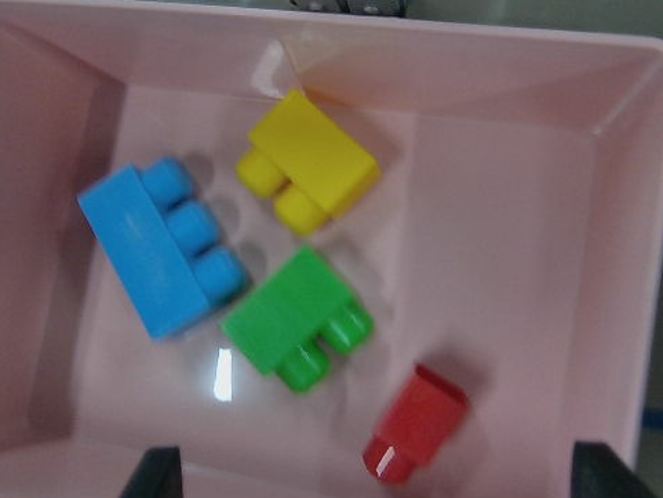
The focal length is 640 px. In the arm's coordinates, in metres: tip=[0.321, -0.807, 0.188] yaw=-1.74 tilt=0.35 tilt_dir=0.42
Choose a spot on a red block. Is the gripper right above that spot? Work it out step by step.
Red block: at (427, 411)
Where the gripper would land: (418, 399)
Error right in the picture: about 0.004 m
Error up in the picture: about -0.005 m
Picture right, in the arm's axes = (cos(yaw), sin(yaw)) = (cos(-1.74), sin(-1.74)) = (-0.168, -0.986)
Picture up, in the arm's axes = (-sin(yaw), cos(yaw)) = (0.986, -0.168)
Move = error right * picture right + error up * picture up = 0.004 * (-0.168, -0.986) + (-0.005) * (0.986, -0.168) = (-0.006, -0.003) m
New position = tip + move = (0.321, -0.807) + (-0.006, -0.003) = (0.315, -0.810) m
Length of the move = sqrt((-0.006)^2 + (-0.003)^2) = 0.007 m
Lined up (within 0.02 m)? 0.007 < 0.02, so yes
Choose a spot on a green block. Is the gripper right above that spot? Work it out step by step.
Green block: at (305, 304)
Where the gripper would land: (418, 399)
Error right in the picture: about -0.054 m
Error up in the picture: about 0.049 m
Picture right, in the arm's axes = (cos(yaw), sin(yaw)) = (cos(-1.74), sin(-1.74)) = (-0.168, -0.986)
Picture up, in the arm's axes = (-sin(yaw), cos(yaw)) = (0.986, -0.168)
Move = error right * picture right + error up * picture up = -0.054 * (-0.168, -0.986) + 0.049 * (0.986, -0.168) = (0.057, 0.045) m
New position = tip + move = (0.321, -0.807) + (0.057, 0.045) = (0.378, -0.762) m
Length of the move = sqrt(0.057^2 + 0.045^2) = 0.073 m
Lined up (within 0.02 m)? 0.073 >= 0.02, so no
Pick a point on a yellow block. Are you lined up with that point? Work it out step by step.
Yellow block: at (302, 153)
Where the gripper would land: (418, 399)
Error right in the picture: about -0.053 m
Error up in the picture: about 0.127 m
Picture right, in the arm's axes = (cos(yaw), sin(yaw)) = (cos(-1.74), sin(-1.74)) = (-0.168, -0.986)
Picture up, in the arm's axes = (-sin(yaw), cos(yaw)) = (0.986, -0.168)
Move = error right * picture right + error up * picture up = -0.053 * (-0.168, -0.986) + 0.127 * (0.986, -0.168) = (0.134, 0.031) m
New position = tip + move = (0.321, -0.807) + (0.134, 0.031) = (0.455, -0.776) m
Length of the move = sqrt(0.134^2 + 0.031^2) = 0.138 m
Lined up (within 0.02 m)? 0.138 >= 0.02, so no
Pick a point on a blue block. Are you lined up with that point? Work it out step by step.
Blue block: at (159, 236)
Where the gripper would land: (418, 399)
Error right in the picture: about -0.133 m
Error up in the picture: about 0.087 m
Picture right, in the arm's axes = (cos(yaw), sin(yaw)) = (cos(-1.74), sin(-1.74)) = (-0.168, -0.986)
Picture up, in the arm's axes = (-sin(yaw), cos(yaw)) = (0.986, -0.168)
Move = error right * picture right + error up * picture up = -0.133 * (-0.168, -0.986) + 0.087 * (0.986, -0.168) = (0.108, 0.117) m
New position = tip + move = (0.321, -0.807) + (0.108, 0.117) = (0.429, -0.690) m
Length of the move = sqrt(0.108^2 + 0.117^2) = 0.159 m
Lined up (within 0.02 m)? 0.159 >= 0.02, so no
